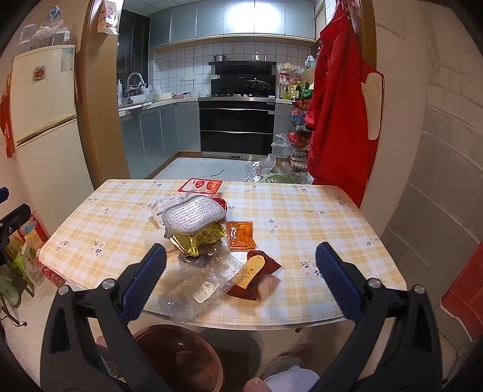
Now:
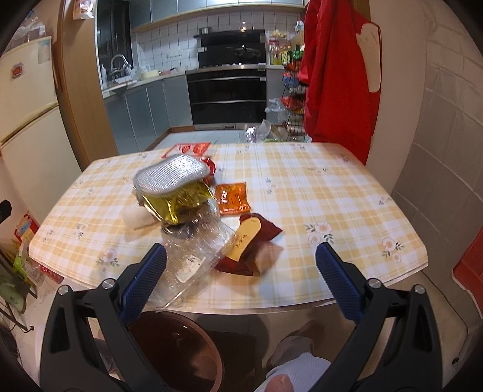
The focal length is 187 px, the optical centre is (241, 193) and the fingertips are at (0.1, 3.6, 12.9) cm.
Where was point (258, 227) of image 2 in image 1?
[262, 263]
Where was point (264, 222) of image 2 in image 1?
[267, 259]
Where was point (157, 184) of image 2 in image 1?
[183, 222]
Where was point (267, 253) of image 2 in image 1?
[267, 283]
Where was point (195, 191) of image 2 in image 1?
[212, 229]
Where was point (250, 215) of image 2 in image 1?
[256, 253]
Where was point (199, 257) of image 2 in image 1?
[213, 284]
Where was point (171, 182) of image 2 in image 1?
[195, 222]
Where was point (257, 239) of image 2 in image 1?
[261, 273]
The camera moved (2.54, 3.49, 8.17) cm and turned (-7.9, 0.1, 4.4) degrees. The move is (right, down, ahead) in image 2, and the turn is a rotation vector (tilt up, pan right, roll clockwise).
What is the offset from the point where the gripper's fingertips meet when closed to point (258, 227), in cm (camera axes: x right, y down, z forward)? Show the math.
In image 1: (262, 263)
Lens distortion: small
With the camera's turn undone = (262, 263) rotated by (7.9, -0.1, -4.4) degrees = (265, 233)
Shift in x = 265 - 258 = 7 px, too small to triangulate
Depth by eye ≈ 30.4 cm
Right of the camera ≈ 2.8 cm
Down from the camera ≈ 5.7 cm
From the fingertips = (right, down, depth) - fingertips = (2.8, 5.7, 30.4) - (0.1, 3.6, 12.9) = (2.7, 2.1, 17.5) cm
Would the fingertips close on that exact spot? no
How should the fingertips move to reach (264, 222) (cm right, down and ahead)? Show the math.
In image 1: (267, 259)
Lens distortion: small
With the camera's turn undone = (267, 259) rotated by (7.9, -0.1, -4.4) degrees = (270, 229)
Shift in y = 229 - 222 = 7 px, too small to triangulate
Depth by eye ≈ 32.9 cm
Right of the camera = (x - centre x) · depth / focal length = (264 - 241) · 32.9 / 187 = 4.0 cm
Down from the camera = (y - centre y) · depth / focal length = (222 - 193) · 32.9 / 187 = 5.1 cm
From the fingertips = (right, down, depth) - fingertips = (4.0, 5.1, 32.9) - (0.1, 3.6, 12.9) = (3.9, 1.5, 20.0) cm
Would the fingertips close on that exact spot? no
